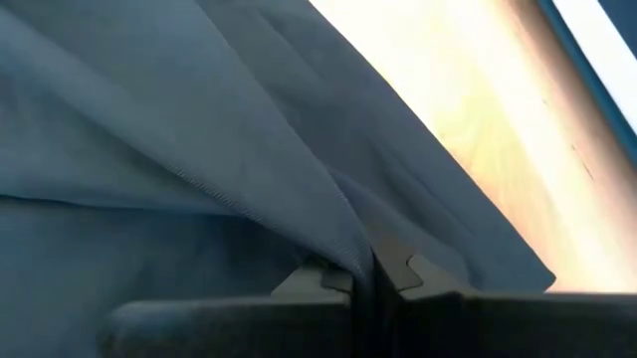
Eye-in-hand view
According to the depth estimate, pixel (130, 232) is 115 mm from the camera.
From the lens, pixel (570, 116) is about 183 mm away.
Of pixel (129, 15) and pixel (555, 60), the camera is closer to pixel (129, 15).
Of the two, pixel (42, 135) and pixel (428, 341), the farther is pixel (42, 135).
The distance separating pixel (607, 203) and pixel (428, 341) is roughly 181 mm.
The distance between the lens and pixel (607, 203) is 167 mm.
